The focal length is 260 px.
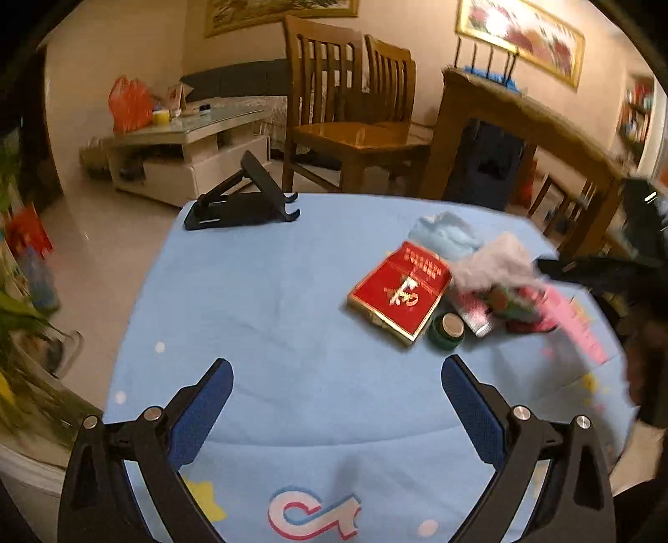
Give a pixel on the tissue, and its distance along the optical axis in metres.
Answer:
(497, 263), 0.214 metres

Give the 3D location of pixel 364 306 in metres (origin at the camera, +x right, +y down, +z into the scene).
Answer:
(0.023, 0.015, 0.208)

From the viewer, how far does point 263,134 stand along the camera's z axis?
1492 millimetres

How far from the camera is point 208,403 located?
0.081 meters

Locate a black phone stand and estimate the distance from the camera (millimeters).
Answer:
(242, 201), 315 millimeters

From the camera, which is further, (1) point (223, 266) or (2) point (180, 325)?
(1) point (223, 266)

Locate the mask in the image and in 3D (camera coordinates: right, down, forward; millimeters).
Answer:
(445, 234), at (123, -61, 267)

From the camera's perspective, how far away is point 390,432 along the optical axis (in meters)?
0.153

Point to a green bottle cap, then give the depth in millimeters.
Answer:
[447, 330], 196 millimeters

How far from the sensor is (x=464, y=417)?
0.081 metres

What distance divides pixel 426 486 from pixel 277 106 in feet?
6.231

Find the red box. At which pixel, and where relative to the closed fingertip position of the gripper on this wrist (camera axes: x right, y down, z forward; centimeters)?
(399,293), offset (5.4, -3.1, 8.5)

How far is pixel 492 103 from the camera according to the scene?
0.550 metres

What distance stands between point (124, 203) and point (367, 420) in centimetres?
191.7

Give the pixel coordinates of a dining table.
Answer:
(530, 125)

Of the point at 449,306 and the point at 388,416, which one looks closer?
the point at 388,416

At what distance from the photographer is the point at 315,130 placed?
808mm

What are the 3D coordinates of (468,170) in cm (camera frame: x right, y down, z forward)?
(77.1, -68.9, 123.3)

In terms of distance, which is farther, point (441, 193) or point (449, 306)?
point (441, 193)

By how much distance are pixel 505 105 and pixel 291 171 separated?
34.78 inches

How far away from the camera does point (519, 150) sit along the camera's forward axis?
1054 mm

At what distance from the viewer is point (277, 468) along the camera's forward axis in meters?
0.129

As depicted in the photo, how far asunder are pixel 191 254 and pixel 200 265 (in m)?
0.026
